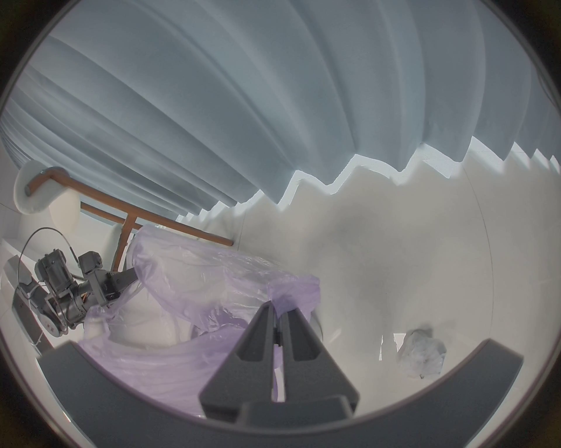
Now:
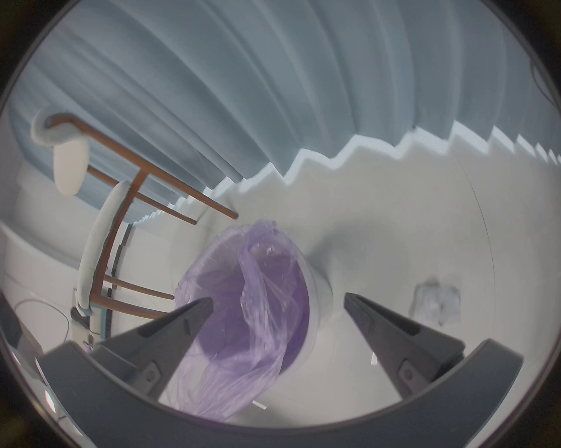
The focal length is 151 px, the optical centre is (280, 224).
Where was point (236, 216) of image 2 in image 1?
[231, 243]
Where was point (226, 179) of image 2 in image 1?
[219, 203]
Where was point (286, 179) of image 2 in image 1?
[279, 204]
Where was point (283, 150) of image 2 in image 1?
[274, 176]
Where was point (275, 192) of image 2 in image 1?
[269, 220]
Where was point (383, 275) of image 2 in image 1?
[376, 320]
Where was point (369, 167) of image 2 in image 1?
[369, 194]
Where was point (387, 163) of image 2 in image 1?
[390, 189]
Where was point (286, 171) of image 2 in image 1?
[279, 196]
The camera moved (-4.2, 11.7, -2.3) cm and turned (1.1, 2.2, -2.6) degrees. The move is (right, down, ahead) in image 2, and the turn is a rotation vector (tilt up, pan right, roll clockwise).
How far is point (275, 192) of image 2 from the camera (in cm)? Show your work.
Match in image 1: (269, 220)
Lens distortion: small
With the camera's turn undone = (269, 220) rotated by (-1.1, -2.2, 2.6) degrees = (263, 222)
Shift in y = 222 − 192 = 30 px
Pixels from centre = 222 − 224 = -2 px
Depth = (focal length × move down − pixels from centre × move ahead) / shift = (151 × 11.7 − (-2) × (-2.3)) / 30 = (1766.7 − 4.6) / 30 = 1762.1 / 30 = 58.7 cm
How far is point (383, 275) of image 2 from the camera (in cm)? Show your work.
Match in image 1: (376, 320)
Lens distortion: too large to triangulate
Estimated depth ≈ 30.3 cm
